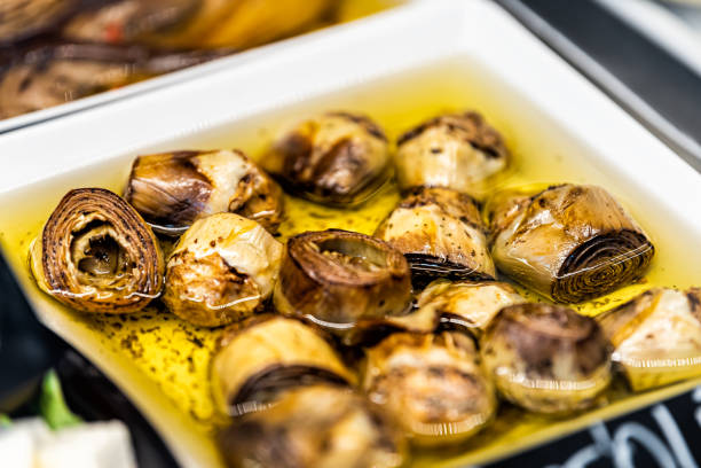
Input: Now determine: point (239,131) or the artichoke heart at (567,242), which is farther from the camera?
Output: point (239,131)
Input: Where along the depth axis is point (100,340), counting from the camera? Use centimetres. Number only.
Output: 33.7
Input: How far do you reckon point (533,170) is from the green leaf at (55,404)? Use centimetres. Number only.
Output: 18.9
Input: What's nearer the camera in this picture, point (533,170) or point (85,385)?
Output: point (85,385)
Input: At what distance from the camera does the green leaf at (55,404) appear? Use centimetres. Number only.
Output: 29.2
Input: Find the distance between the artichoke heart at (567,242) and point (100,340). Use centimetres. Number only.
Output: 14.3
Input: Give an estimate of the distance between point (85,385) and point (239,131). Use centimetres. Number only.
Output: 13.9
